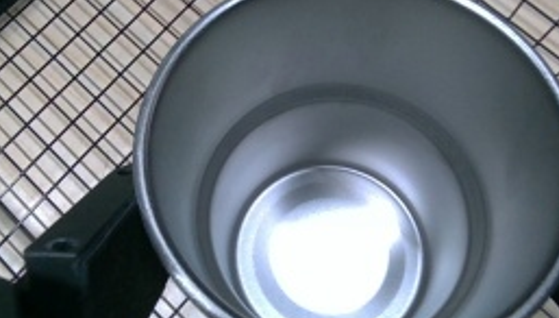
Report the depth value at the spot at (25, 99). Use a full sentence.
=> In this image, the depth of the spot at (25, 99) is roughly 19.2 cm.
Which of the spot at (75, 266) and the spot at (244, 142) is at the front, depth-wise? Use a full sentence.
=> Measured from the camera, the closer of the spot at (75, 266) and the spot at (244, 142) is the spot at (75, 266).
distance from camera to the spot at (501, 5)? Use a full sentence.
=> The distance from the camera to the spot at (501, 5) is 18.4 cm.
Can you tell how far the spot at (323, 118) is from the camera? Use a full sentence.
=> From the lens, the spot at (323, 118) is about 11.3 cm away.
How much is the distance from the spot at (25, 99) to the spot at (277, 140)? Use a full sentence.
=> A straight line from the spot at (25, 99) to the spot at (277, 140) would be 12.8 cm long.
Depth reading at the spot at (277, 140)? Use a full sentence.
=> The range from the camera to the spot at (277, 140) is 11.5 cm.
